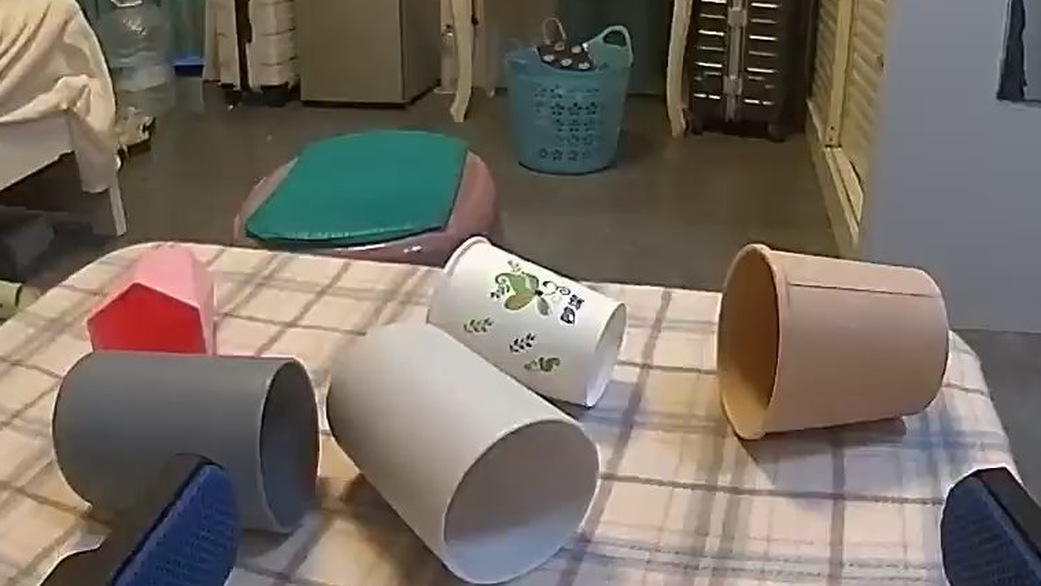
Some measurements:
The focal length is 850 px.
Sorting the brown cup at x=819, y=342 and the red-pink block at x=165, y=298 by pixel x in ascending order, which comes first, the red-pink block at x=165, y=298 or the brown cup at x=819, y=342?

the red-pink block

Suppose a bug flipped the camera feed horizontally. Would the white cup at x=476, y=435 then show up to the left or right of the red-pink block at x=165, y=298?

left

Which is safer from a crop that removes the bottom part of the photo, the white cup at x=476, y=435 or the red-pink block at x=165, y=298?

the red-pink block

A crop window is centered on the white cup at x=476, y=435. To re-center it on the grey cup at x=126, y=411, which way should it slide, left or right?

left

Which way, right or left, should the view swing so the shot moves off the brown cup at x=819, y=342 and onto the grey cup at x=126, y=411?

left

